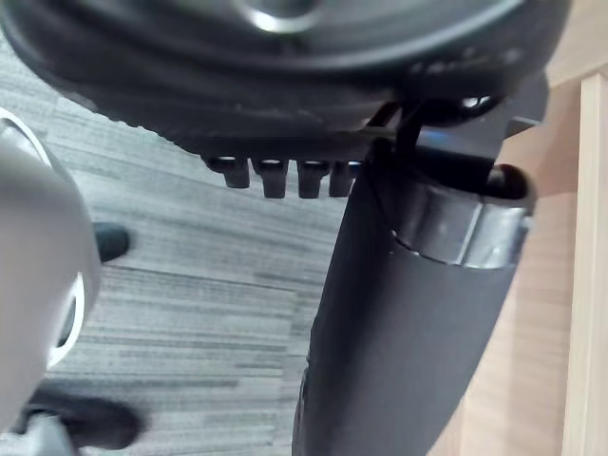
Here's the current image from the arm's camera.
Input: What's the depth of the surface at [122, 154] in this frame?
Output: 20.2 in
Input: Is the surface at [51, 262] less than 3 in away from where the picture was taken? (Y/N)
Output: N
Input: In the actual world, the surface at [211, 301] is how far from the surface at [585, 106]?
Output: 24.5 in
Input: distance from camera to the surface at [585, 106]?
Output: 12.0 in
